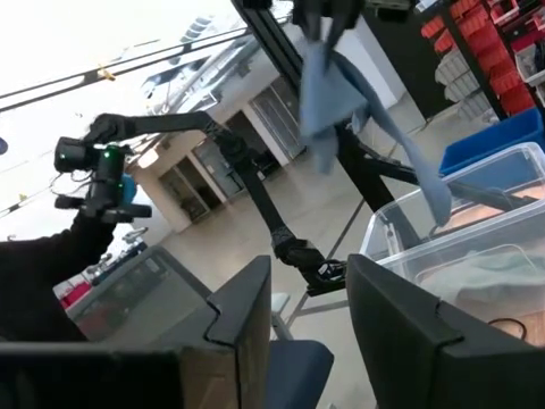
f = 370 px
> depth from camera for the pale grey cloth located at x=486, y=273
~17.6 inches.
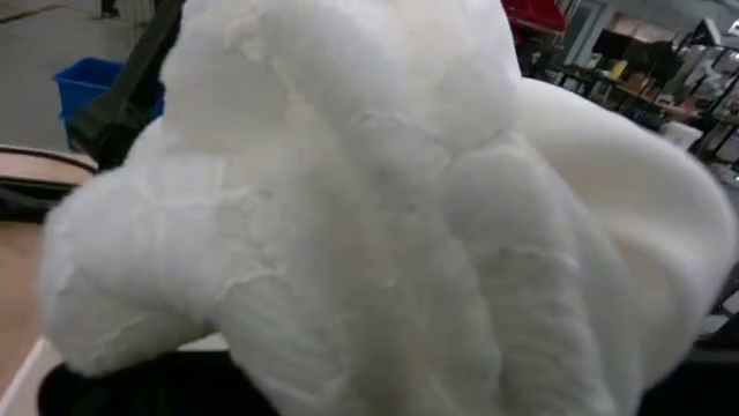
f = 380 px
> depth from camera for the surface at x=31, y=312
~16.3 inches.
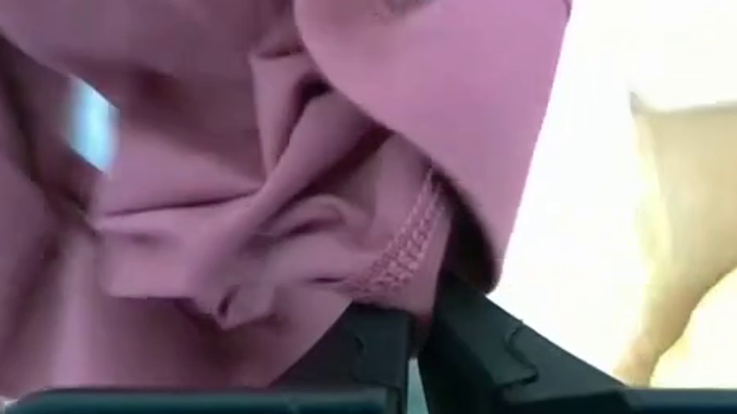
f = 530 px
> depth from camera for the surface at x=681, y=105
~8.1 inches.
